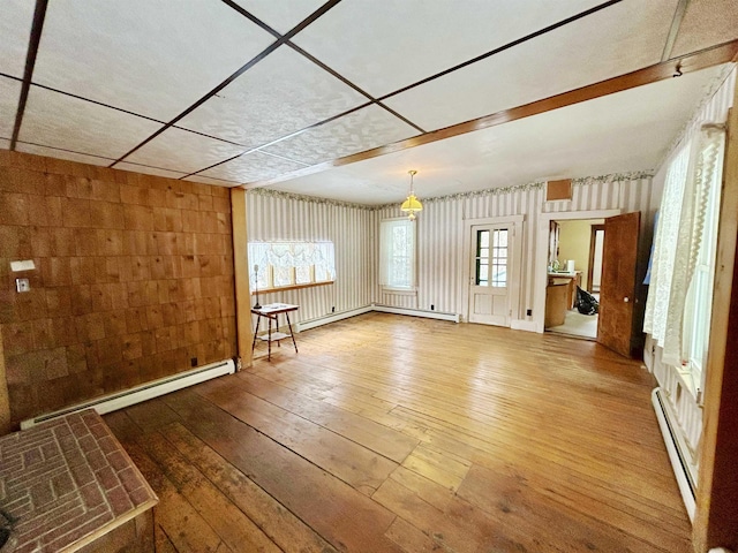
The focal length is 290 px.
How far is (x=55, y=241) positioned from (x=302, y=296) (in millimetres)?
3431

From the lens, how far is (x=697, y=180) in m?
1.71

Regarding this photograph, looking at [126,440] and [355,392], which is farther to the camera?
[355,392]

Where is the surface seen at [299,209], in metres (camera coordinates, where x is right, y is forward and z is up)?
(-1.32, 5.40, 1.27)

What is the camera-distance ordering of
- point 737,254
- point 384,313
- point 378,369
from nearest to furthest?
1. point 737,254
2. point 378,369
3. point 384,313

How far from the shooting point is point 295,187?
477 cm

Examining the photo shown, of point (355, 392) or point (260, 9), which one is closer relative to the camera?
point (260, 9)

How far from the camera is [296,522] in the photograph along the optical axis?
5.33 feet

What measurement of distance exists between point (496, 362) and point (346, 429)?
235 centimetres

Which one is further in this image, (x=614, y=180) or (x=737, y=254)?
(x=614, y=180)

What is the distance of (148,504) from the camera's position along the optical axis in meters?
1.43

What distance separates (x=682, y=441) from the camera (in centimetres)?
196

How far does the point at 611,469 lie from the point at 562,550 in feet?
2.81

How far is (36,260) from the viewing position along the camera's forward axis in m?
2.39

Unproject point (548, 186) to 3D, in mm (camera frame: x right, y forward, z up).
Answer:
(3017, 4820, 1523)

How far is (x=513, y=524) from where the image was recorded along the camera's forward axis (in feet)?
5.21

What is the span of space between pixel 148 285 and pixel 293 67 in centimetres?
284

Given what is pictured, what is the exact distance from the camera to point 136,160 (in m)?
2.51

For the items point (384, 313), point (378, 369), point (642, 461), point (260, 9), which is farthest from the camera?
point (384, 313)

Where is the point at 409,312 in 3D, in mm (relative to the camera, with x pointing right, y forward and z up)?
(955, 6684, -847)

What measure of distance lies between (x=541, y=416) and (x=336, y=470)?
188cm

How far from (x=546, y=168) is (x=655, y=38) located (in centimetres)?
316

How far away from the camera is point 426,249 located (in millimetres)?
6371
